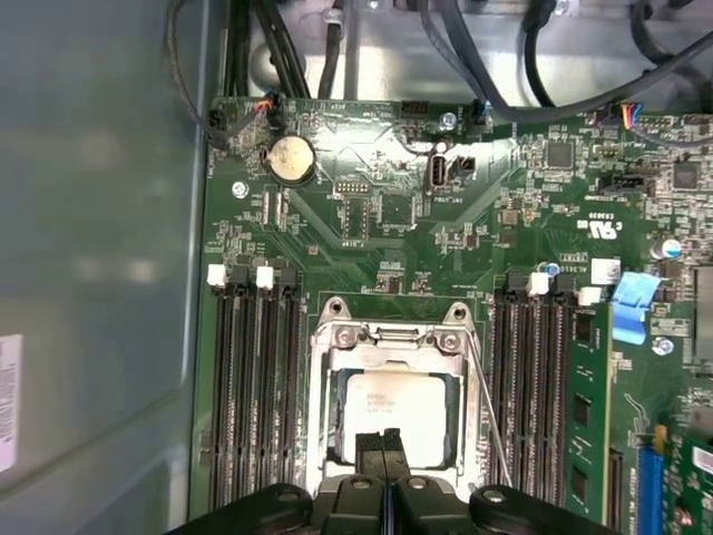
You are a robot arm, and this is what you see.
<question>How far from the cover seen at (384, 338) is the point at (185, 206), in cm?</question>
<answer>10</answer>
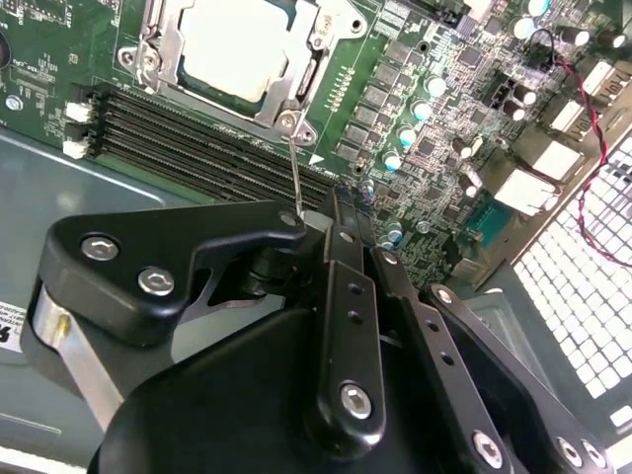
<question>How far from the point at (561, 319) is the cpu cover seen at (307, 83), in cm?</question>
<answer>15</answer>
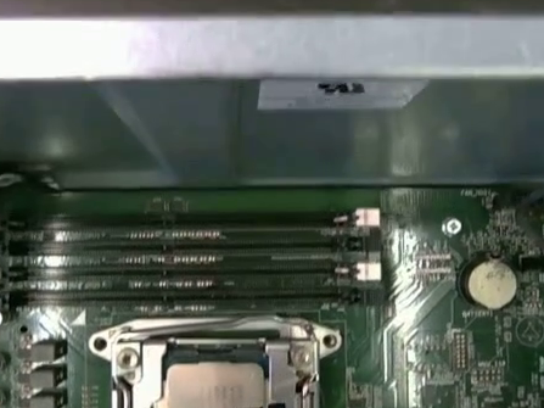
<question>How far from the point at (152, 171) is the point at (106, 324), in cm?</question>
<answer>7</answer>
